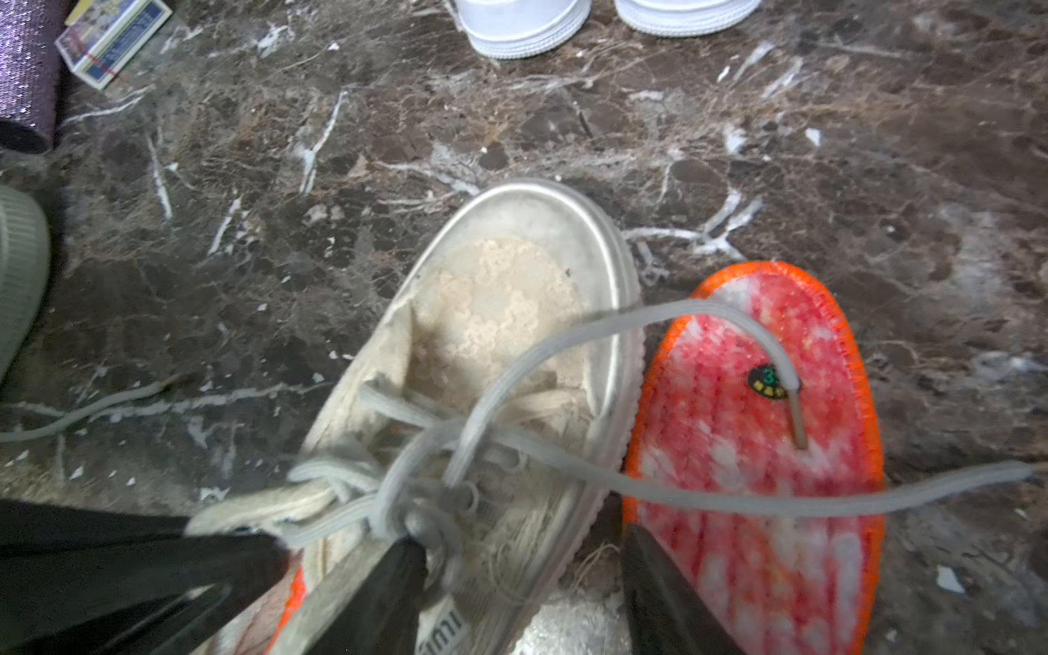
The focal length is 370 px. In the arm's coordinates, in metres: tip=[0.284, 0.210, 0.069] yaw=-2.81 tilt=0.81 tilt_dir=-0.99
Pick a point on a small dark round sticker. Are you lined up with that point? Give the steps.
Small dark round sticker: pixel (762, 378)
Spot straight below the gripper: (527, 541)
Error right in the picture: about 0.078 m
Error up in the picture: about 0.047 m
Picture right, in the arm's axes = (cos(yaw), sin(yaw)) = (cos(-2.81), sin(-2.81)) = (-0.946, -0.326)
Picture up, in the arm's axes = (-sin(yaw), cos(yaw)) = (0.326, -0.946)
Move = error right * picture right + error up * picture up = 0.078 * (-0.946, -0.326) + 0.047 * (0.326, -0.946) = (-0.058, -0.070) m
Target = tip + move = (0.284, 0.210) + (-0.058, -0.070) = (0.226, 0.140) m
Length of the move = sqrt((-0.058)^2 + (-0.070)^2) = 0.091 m
Lined up (within 0.02 m)? 0.091 >= 0.02, so no
